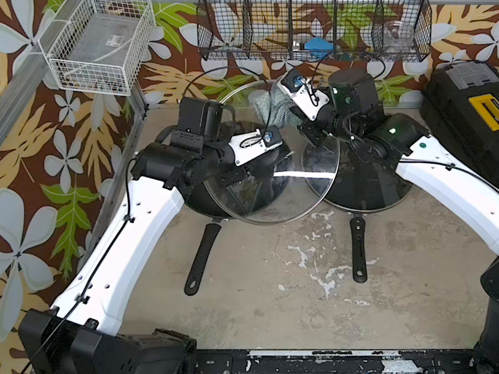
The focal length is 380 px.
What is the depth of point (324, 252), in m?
0.923
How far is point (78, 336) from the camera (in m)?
0.384
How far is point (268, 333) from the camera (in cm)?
80.9
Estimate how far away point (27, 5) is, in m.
0.757
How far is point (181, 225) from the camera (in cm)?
97.0
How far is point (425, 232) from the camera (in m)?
0.951
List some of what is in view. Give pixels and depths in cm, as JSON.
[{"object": "black wire basket", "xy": [363, 19], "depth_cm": 98.9}]
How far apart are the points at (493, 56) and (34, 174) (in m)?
1.215
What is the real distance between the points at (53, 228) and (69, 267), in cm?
11.9
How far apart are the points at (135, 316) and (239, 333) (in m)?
0.233
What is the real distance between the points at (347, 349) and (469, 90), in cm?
72.6
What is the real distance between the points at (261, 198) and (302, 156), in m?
0.154
